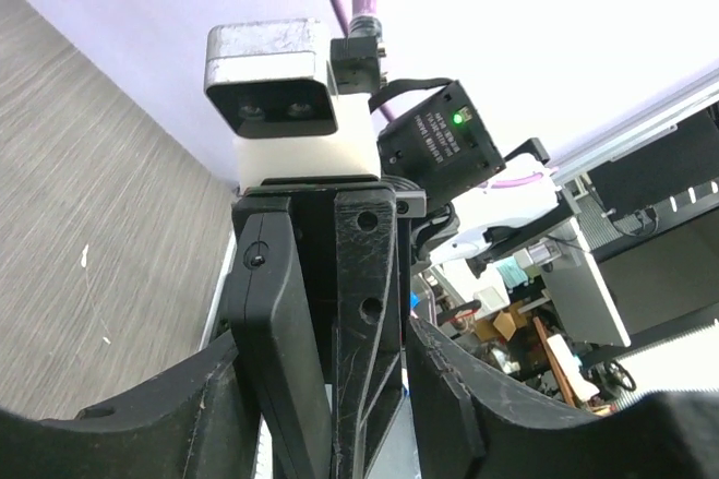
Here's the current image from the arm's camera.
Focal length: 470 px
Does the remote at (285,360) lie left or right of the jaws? left
